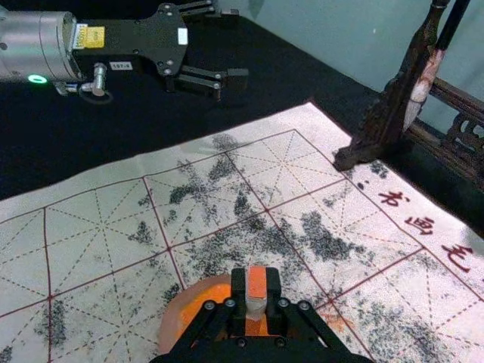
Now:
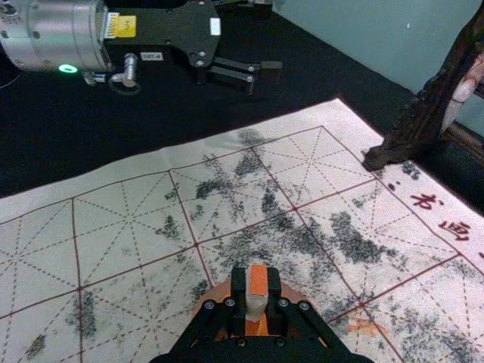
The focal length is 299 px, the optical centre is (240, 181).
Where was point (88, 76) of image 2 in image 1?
[60, 86]
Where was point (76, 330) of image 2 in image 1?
[45, 339]
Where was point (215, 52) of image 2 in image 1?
[183, 61]
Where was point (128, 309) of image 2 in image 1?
[99, 316]
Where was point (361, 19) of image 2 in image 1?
[330, 26]
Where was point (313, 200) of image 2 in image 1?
[285, 201]
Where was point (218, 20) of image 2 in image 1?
[185, 29]
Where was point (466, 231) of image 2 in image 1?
[431, 226]
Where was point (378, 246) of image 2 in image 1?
[347, 244]
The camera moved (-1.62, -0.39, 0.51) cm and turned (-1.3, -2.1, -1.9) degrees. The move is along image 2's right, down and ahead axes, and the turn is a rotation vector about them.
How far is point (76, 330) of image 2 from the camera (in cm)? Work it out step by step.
In image 1: (45, 339)
Lens distortion: small
Without the rotation = (45, 339) rotated by (1.3, 2.1, 1.9) degrees = (58, 321)
Parallax in x = 58 - 76 = -18 px
Pixels from centre = 58 - 240 = -182 px
Depth = (focal length * move right - pixels from centre * move ahead) / parallax = (299 * (-1.62) - (-182) * 0.51) / (-18) = (-484.38 - (-92.82)) / (-18) = -391.56 / (-18) = 21.8 cm
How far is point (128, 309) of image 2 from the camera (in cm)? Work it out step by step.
In image 1: (99, 316)
Lens distortion: small
Without the rotation = (99, 316) rotated by (1.3, 2.1, 1.9) degrees = (109, 301)
Parallax in x = 109 - 128 = -19 px
Pixels from centre = 109 - 240 = -131 px
Depth = (focal length * move right - pixels from centre * move ahead) / parallax = (299 * (-1.62) - (-131) * 0.51) / (-19) = (-484.38 - (-66.81)) / (-19) = -417.57 / (-19) = 22.0 cm
